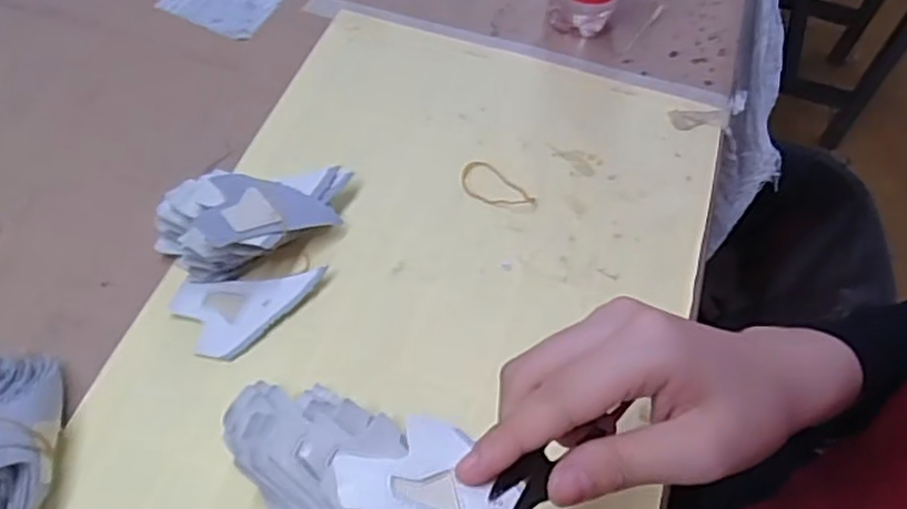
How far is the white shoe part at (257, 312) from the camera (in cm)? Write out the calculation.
Opposite edges: (174, 296), (323, 279)
True span: about 9.0 cm
Span in the image = sqrt((323 - 174)^2 + (296 - 279)^2) = 150 px
Focal length: about 710 px
Distance from the camera = focal length * true span / span in the image = 710 * 9.0 / 150 = 42.6 cm
